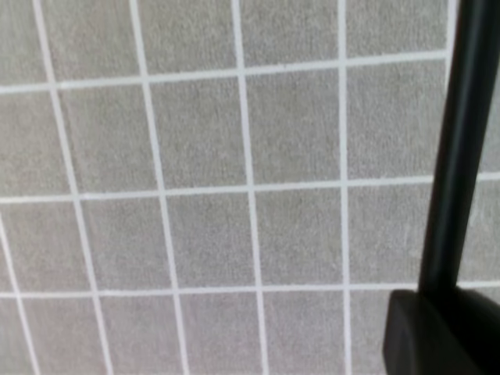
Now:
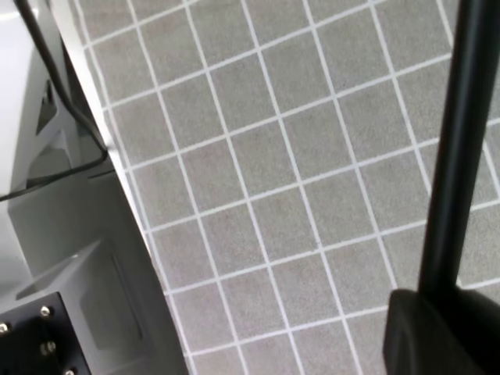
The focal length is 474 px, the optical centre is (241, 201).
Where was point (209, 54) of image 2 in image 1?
out of view
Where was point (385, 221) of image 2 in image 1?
[65, 66]
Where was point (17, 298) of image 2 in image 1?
out of view
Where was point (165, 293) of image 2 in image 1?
out of view
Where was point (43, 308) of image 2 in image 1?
out of view
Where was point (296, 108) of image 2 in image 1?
out of view
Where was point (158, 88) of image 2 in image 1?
out of view
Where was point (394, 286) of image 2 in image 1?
[70, 171]
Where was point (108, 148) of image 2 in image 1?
out of view
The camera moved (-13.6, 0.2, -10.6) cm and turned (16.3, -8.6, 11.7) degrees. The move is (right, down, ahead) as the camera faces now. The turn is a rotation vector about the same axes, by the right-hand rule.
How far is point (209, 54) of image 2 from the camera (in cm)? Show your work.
Match in image 1: out of view, so can't triangulate
Estimated depth ≈ 31.8 cm
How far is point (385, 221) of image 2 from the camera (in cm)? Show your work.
Match in image 1: (65, 66)
Lens distortion: small
Corrected for the turn = (65, 66) rotated by (-16.3, 8.6, -11.7) degrees = (137, 235)
Shift in x = 137 - 385 = -248 px
Pixels from centre = 137 - 241 = -104 px
Depth = (focal length × move right - pixels from centre × move ahead) / shift = (474 × (-13.6) - (-104) × (-10.6)) / (-248) = (-6446.4 - 1102.4) / (-248) = -7548.8 / (-248) = 30.4 cm
